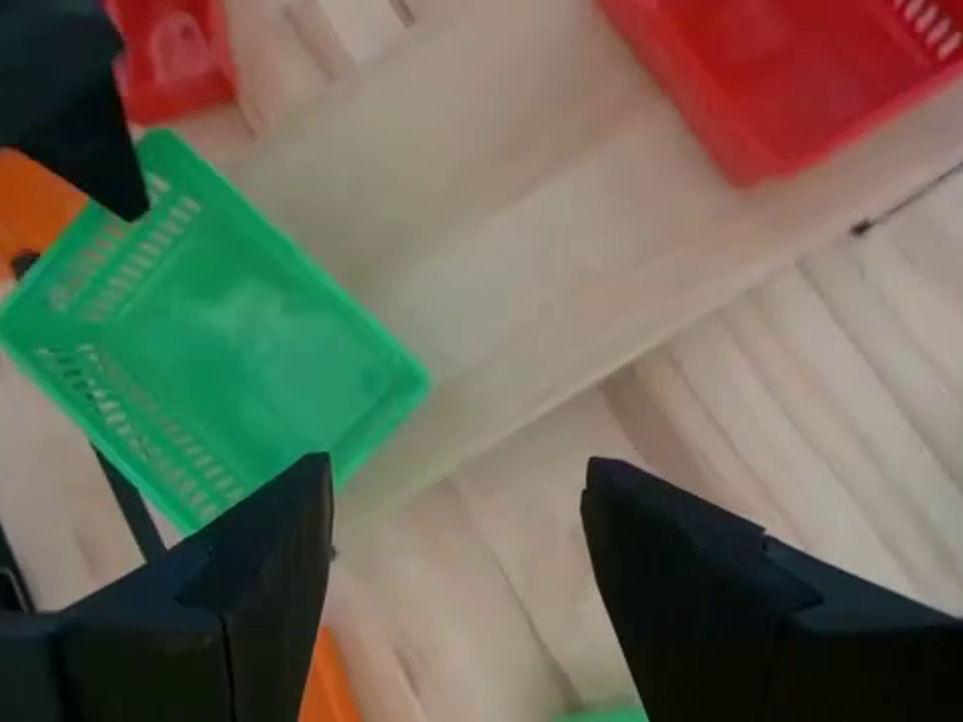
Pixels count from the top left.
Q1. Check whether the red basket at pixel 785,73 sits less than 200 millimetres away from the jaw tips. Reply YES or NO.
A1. NO.

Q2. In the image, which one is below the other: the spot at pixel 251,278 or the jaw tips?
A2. The jaw tips.

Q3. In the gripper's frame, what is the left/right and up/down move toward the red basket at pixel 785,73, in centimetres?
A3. right 16; up 8

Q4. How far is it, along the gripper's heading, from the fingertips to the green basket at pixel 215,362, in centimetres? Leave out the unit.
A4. 21

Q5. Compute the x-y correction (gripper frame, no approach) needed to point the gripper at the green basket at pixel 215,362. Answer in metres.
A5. left 0.10; down 0.06

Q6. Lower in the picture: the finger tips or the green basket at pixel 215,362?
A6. The finger tips.

